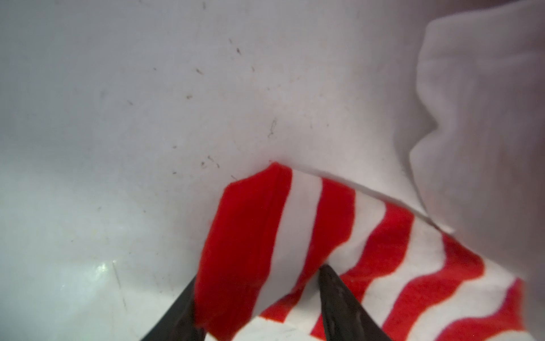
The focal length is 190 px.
To center the striped sock seen at x=294, y=230 on the tool axis, the gripper moves 1 centimeter to the right and 3 centimeters up.
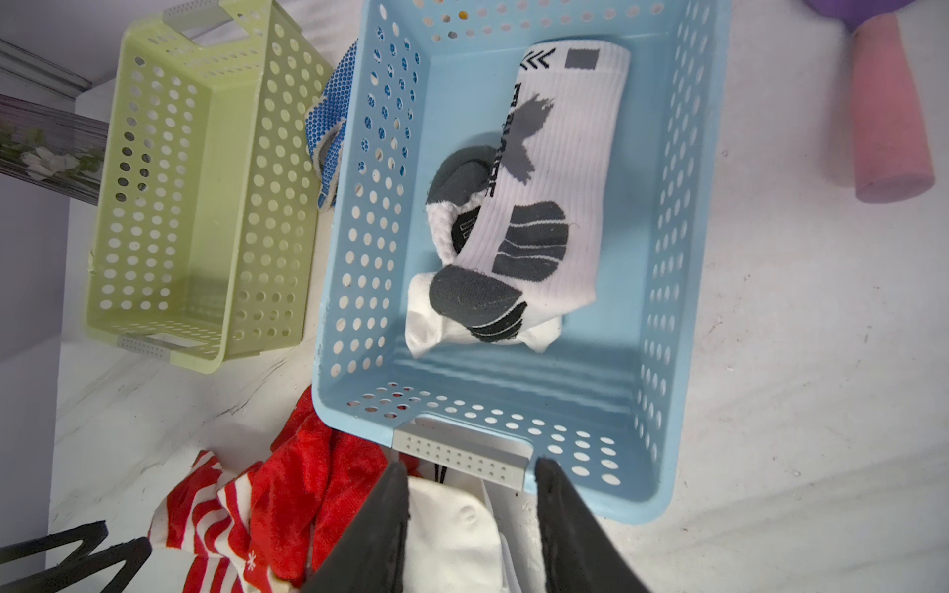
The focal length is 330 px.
To center the blue basket seen at x=667, y=206 on the tool axis, the gripper moves 12 centimeters to the right and 4 centimeters up.
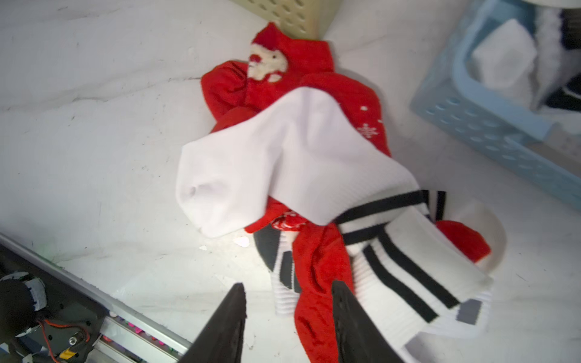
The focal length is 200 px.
To center the plain white sock seen at x=283, y=157 on the tool axis, the gripper moves 0 centimeters to the left and 3 centimeters up.
